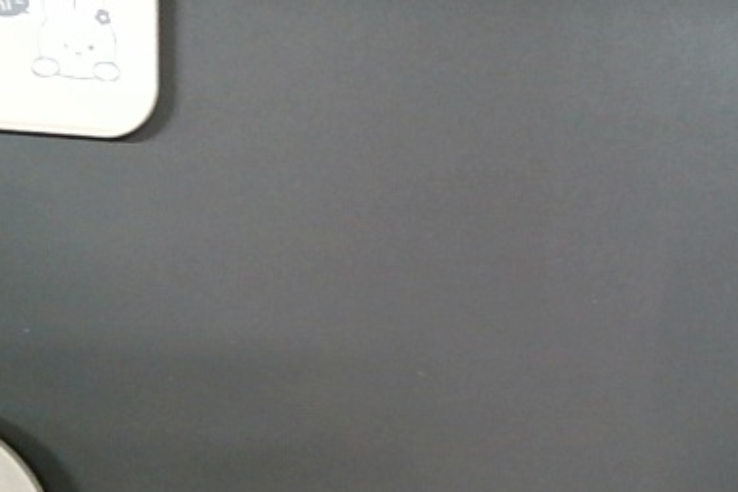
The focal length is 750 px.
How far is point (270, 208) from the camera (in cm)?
49.9
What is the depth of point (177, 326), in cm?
52.2
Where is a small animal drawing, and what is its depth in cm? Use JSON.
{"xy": [76, 30], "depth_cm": 48.0}
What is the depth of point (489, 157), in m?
0.48
